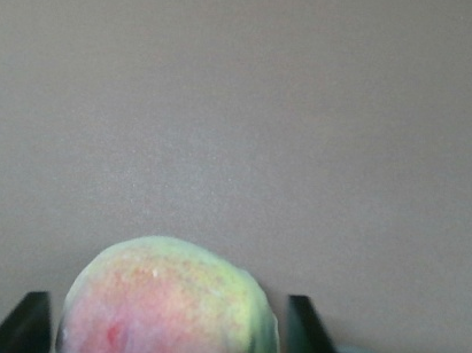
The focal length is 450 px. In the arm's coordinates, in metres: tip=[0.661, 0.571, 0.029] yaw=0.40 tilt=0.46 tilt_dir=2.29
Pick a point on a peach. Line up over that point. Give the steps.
Peach: at (165, 334)
Going straight down, the gripper lands at: (172, 307)
Gap right in the picture ≈ 0.006 m
Gap up in the picture ≈ -0.006 m
Picture right, in the arm's axes = (cos(yaw), sin(yaw)) = (cos(0.40), sin(0.40)) = (0.921, 0.389)
Picture up, in the arm's axes = (-sin(yaw), cos(yaw)) = (-0.389, 0.921)
Move = gap right · picture right + gap up · picture up = 0.006 · (0.921, 0.389) + (-0.006) · (-0.389, 0.921) = (0.008, -0.003) m
Goal = tip + move = (0.661, 0.571) + (0.008, -0.003) = (0.669, 0.568) m
Distance to move = √(0.008² + (-0.003)²) = 0.009 m
Lined up to begin with (within 0.02 m)? 0.009 < 0.02, so yes
